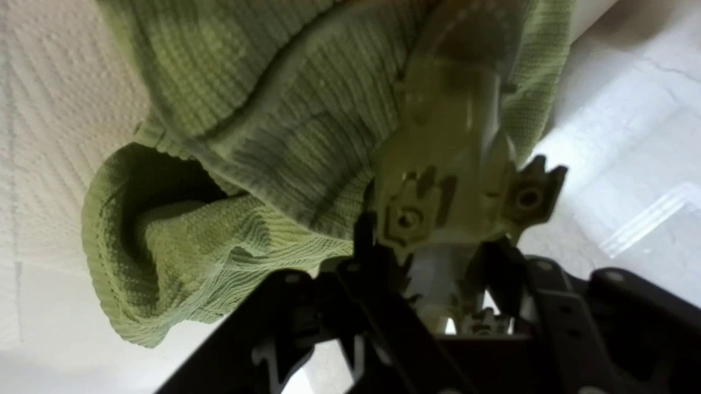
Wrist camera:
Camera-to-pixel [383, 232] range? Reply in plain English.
It's about 12.9 centimetres away.
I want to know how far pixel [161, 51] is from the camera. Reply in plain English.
Roughly 9.8 centimetres from the viewpoint.
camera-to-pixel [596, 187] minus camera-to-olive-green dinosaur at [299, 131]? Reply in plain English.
Pixel [596, 187] sits 16.9 centimetres further back.
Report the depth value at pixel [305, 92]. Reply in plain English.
Approximately 11.5 centimetres.
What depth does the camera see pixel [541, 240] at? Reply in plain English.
Approximately 21.6 centimetres.
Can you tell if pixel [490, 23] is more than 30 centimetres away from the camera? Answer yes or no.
No.
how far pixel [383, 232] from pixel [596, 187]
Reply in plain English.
It comes to 23.6 centimetres.
